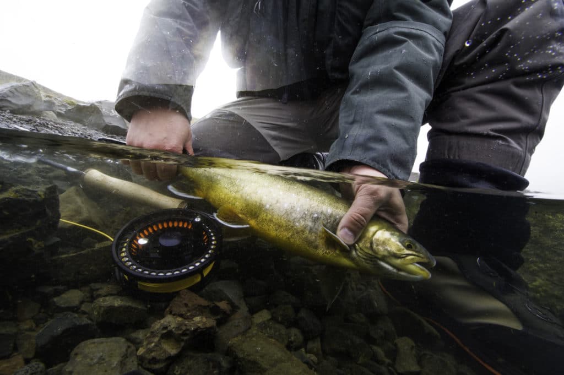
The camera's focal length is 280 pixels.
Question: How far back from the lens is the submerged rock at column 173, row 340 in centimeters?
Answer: 26.4

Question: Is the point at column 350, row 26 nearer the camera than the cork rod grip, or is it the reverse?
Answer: cork rod grip

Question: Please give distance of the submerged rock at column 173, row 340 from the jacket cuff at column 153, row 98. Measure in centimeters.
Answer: 32.2

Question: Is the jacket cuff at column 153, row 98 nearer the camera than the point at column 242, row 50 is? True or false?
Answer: true

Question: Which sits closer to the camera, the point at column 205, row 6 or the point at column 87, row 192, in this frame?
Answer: point at column 87, row 192

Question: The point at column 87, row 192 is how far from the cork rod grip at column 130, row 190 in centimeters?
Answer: 6.4

